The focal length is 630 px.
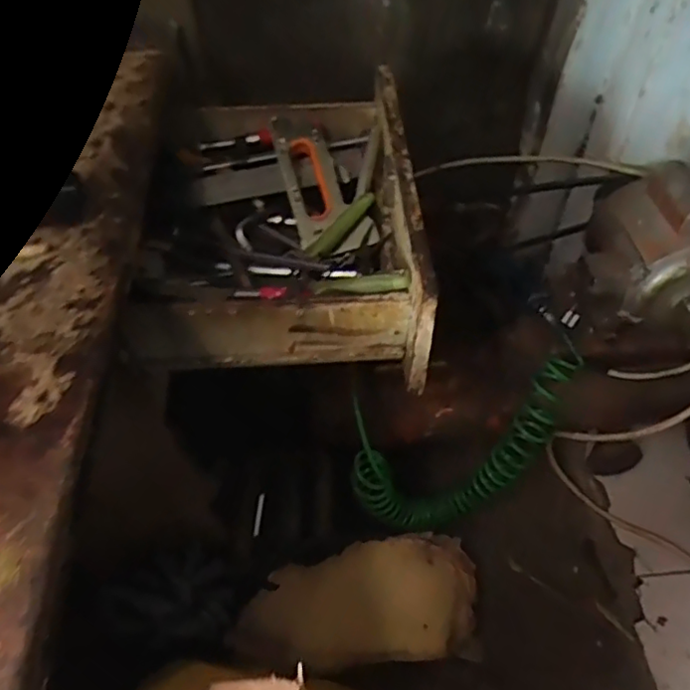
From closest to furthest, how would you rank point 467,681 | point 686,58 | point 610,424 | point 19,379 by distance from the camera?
point 19,379
point 686,58
point 467,681
point 610,424

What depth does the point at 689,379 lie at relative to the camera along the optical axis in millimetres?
987

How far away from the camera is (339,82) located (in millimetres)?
796

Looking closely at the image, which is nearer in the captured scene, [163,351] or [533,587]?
[163,351]

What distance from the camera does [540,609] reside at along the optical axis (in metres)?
1.006

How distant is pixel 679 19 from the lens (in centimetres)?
78.9

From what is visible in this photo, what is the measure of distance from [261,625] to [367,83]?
0.698m

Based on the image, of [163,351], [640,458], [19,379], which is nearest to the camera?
[19,379]

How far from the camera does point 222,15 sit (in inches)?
30.20

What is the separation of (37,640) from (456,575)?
75.8 cm

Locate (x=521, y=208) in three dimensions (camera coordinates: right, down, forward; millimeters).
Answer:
(307, -237, 1090)

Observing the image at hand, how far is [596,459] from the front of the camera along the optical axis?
3.767 feet

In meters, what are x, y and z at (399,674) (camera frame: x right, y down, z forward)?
(0.079, 0.481, 0.916)

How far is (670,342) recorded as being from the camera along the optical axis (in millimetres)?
932

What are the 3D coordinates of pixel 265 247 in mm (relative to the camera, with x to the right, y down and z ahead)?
(-86, -106, 681)

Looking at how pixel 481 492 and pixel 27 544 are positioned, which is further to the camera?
pixel 481 492

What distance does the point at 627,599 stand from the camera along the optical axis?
40.19 inches

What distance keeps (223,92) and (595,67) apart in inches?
20.68

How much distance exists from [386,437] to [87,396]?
2.039ft

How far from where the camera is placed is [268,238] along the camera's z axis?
2.244ft

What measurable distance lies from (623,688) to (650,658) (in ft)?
0.220

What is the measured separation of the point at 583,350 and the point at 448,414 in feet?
0.741
